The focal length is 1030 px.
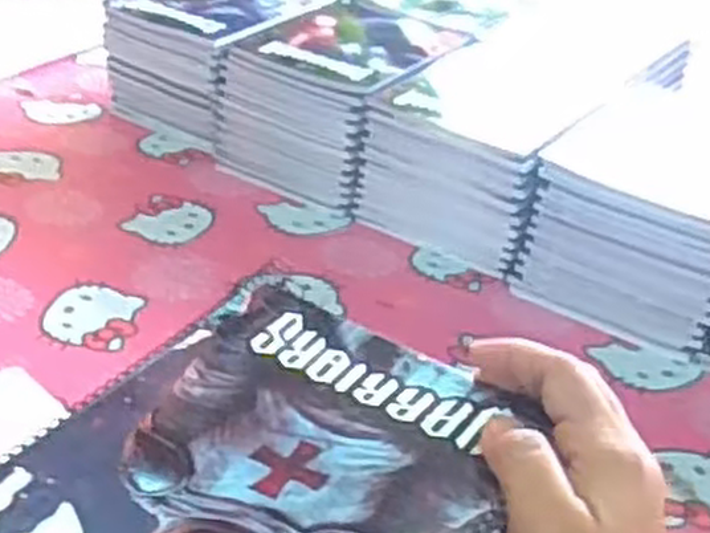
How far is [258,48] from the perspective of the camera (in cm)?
96.3

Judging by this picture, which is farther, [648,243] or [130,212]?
[130,212]

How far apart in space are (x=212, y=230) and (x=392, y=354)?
492 millimetres

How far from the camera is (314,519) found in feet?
1.12

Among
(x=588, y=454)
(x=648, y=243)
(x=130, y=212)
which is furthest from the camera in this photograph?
(x=130, y=212)

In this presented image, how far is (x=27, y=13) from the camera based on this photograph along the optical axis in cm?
132.0

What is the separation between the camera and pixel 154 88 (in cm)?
103.8

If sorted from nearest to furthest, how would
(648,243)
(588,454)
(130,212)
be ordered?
(588,454) < (648,243) < (130,212)

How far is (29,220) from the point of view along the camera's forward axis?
0.89 meters

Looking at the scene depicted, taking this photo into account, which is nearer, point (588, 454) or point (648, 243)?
point (588, 454)

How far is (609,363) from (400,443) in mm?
462

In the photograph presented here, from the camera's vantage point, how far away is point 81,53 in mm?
1205

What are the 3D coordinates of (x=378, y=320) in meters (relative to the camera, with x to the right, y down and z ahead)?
(0.017, 0.043, 0.821)

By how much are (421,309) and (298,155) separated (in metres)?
0.21

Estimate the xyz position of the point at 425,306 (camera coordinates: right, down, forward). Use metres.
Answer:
(0.055, 0.033, 0.839)

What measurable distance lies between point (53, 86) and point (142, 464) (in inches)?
33.65

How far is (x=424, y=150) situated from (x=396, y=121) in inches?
1.41

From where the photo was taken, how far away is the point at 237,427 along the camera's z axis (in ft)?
1.24

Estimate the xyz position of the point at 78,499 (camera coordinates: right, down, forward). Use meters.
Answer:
(-0.092, 0.077, 0.335)

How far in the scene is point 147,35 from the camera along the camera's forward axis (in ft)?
3.36

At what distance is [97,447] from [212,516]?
0.167 ft

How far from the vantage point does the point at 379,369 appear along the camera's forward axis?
0.42 m
